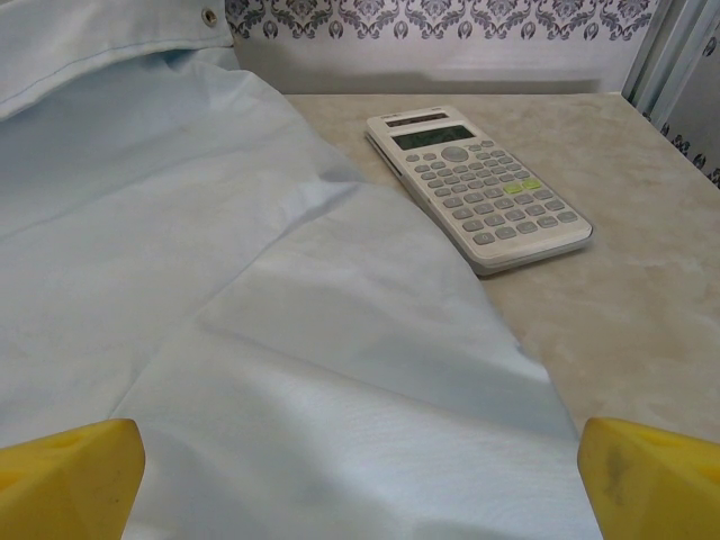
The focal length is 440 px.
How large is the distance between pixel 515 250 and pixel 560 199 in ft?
0.200

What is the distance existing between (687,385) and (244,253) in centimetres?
20.6

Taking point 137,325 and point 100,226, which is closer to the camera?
point 137,325

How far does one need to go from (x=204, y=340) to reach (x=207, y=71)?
207 millimetres

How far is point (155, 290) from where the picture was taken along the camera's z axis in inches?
7.10

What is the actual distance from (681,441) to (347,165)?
0.212 m

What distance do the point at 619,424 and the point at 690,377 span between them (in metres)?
0.154

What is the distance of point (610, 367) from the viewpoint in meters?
0.202

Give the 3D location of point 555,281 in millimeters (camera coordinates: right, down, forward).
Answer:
(106, 4, 240)

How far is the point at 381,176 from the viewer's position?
0.308 m

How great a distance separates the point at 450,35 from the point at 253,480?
414 millimetres

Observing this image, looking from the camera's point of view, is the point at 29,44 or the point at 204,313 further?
the point at 29,44

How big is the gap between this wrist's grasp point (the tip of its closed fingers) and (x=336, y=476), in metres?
0.051

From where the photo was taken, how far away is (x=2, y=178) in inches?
9.07

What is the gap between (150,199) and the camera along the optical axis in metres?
0.218

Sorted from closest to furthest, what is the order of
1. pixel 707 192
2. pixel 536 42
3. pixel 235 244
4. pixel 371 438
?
pixel 371 438 → pixel 235 244 → pixel 707 192 → pixel 536 42

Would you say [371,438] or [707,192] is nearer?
[371,438]

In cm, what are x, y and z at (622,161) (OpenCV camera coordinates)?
(19.9, -8.6, 33.2)

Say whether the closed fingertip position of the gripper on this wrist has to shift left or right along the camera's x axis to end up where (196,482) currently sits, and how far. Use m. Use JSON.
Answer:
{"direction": "left", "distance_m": 0.052}

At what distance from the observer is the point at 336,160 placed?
0.833 ft

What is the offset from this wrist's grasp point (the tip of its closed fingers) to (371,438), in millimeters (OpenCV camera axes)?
(3, 17, 49)

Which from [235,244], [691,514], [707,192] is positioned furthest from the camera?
[707,192]

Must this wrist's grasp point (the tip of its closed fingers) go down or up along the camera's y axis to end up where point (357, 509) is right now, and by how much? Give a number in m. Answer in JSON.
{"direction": "down", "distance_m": 0.036}

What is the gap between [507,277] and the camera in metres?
0.241

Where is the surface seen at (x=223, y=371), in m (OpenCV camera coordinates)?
(-0.048, 0.034, 0.155)

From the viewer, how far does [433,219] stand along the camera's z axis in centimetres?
26.3

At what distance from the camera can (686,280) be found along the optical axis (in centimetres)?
24.3
